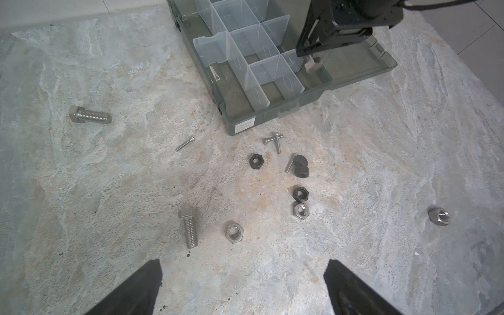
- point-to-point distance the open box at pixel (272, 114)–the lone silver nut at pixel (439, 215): 30.6 cm
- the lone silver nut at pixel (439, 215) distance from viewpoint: 28.2 cm
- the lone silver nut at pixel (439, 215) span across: 3.0 cm
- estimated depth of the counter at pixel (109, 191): 25.3 cm
